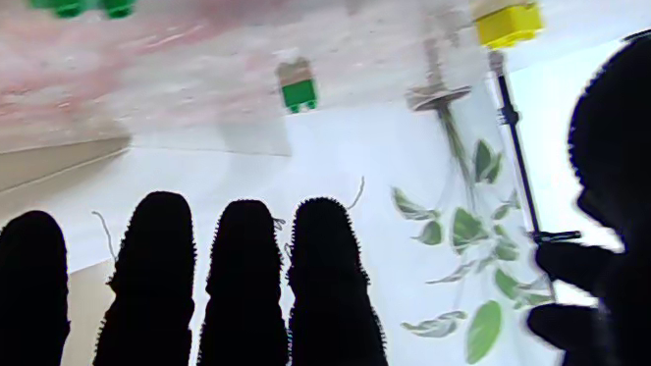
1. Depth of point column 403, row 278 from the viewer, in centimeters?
83.6 centimeters.
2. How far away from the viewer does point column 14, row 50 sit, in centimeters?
21.9 centimeters.
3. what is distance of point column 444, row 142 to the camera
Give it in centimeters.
98.3 centimeters.
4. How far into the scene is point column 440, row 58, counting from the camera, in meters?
0.554 meters.
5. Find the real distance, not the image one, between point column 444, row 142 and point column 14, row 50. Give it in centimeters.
83.4 centimeters.
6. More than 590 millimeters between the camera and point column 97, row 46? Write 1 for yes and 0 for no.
0
